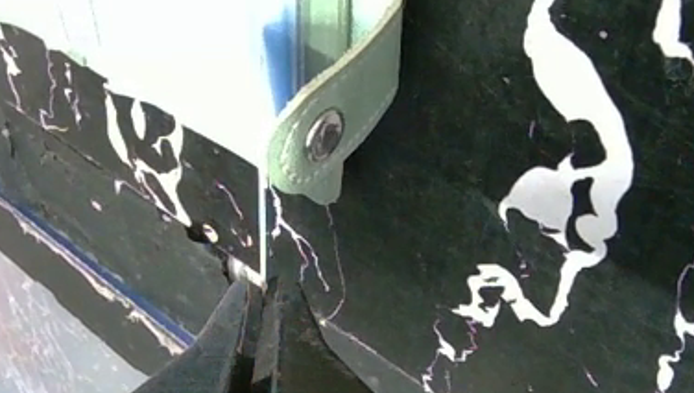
depth order the spot at pixel (237, 183) vs the spot at pixel (689, 218) - farther = The spot at pixel (237, 183).
depth at the spot at pixel (665, 375) = 6.3 in.
the spot at pixel (469, 299) depth (from camera) = 7.4 in.
the spot at pixel (504, 155) distance from lens = 6.2 in.
the spot at pixel (45, 318)-the spot at pixel (189, 272) closer to camera = The spot at pixel (189, 272).
